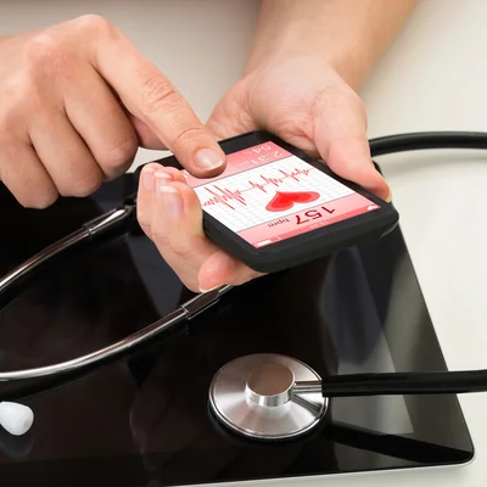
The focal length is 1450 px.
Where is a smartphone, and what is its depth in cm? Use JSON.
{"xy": [284, 205], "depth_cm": 55.4}
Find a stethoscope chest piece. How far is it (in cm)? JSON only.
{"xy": [266, 397], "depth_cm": 55.3}
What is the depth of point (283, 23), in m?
0.710
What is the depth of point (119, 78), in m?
0.598
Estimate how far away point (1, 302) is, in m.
0.606
